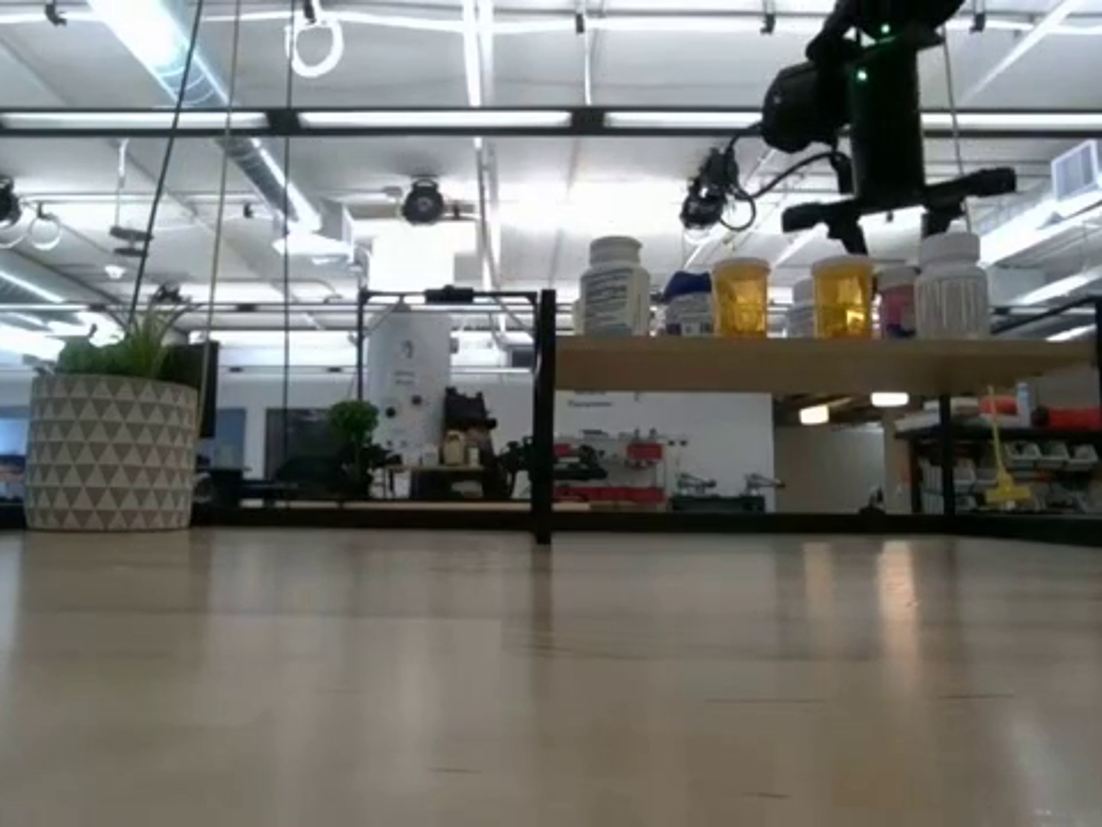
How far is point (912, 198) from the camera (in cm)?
64.2
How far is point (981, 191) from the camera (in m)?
0.61
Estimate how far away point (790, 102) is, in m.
0.69
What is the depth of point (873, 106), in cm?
62.6
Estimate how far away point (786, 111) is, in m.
0.69
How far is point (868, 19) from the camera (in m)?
0.62
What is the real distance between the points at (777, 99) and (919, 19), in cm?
12.3
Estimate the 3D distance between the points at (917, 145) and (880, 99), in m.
0.05
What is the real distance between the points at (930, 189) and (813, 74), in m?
0.14
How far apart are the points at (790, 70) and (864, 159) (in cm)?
13.1
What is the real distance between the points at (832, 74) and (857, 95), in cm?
4.0
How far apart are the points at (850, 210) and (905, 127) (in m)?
0.07
